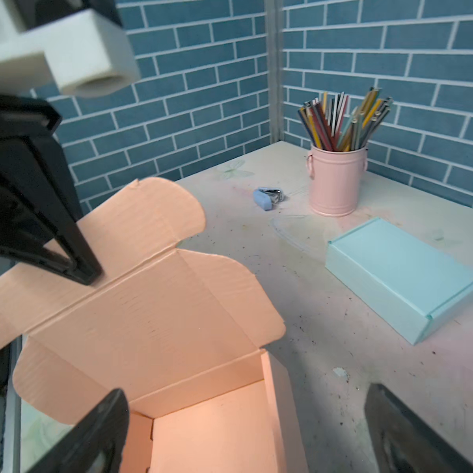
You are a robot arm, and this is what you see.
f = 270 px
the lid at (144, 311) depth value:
18 centimeters
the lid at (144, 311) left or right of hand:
left
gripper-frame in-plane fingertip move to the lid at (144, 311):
6 centimeters left, then 3 centimeters down
